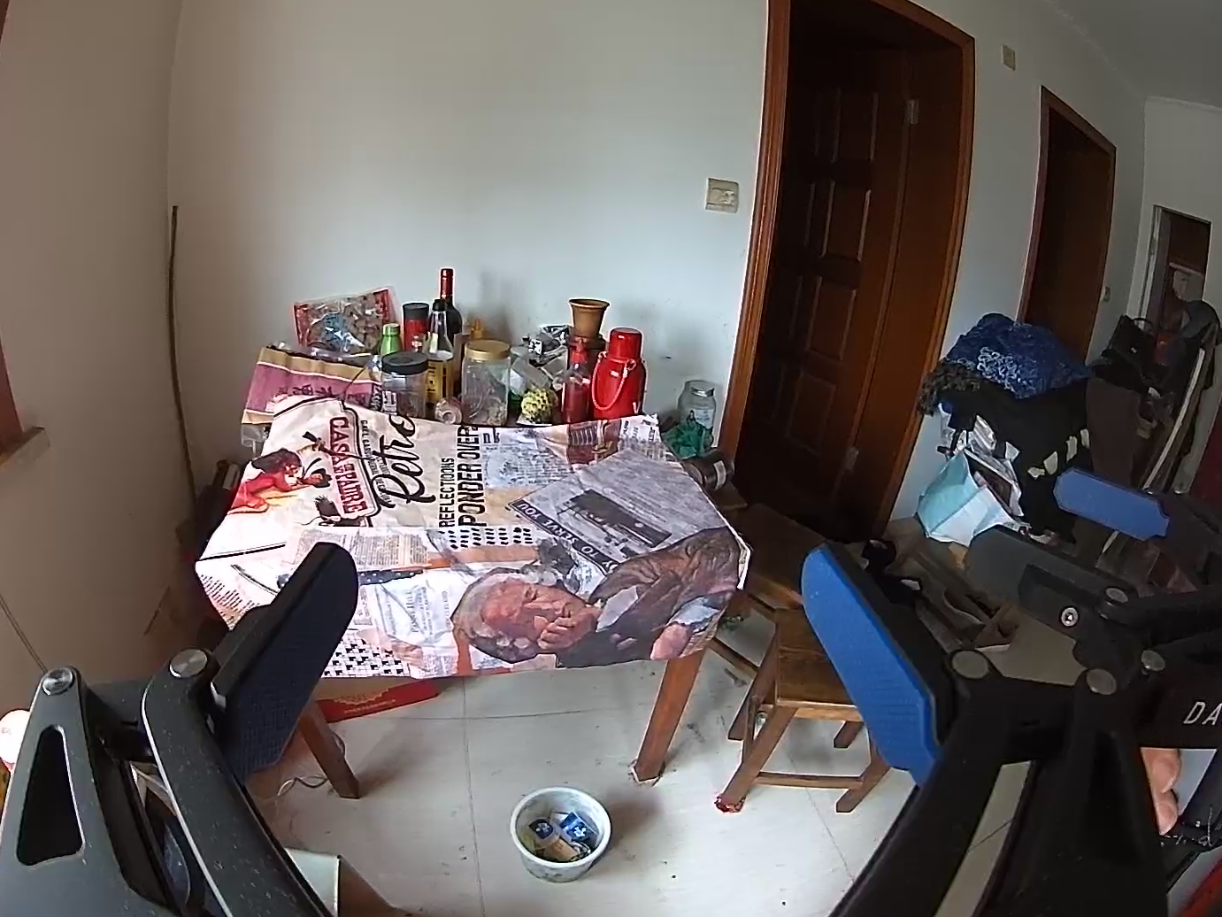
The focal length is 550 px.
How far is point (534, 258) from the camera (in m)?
1.292
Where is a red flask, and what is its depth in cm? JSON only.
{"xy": [620, 378], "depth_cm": 105.4}
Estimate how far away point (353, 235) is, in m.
1.177
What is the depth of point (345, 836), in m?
0.785
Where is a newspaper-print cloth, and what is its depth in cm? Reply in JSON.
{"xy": [566, 545], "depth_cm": 72.9}
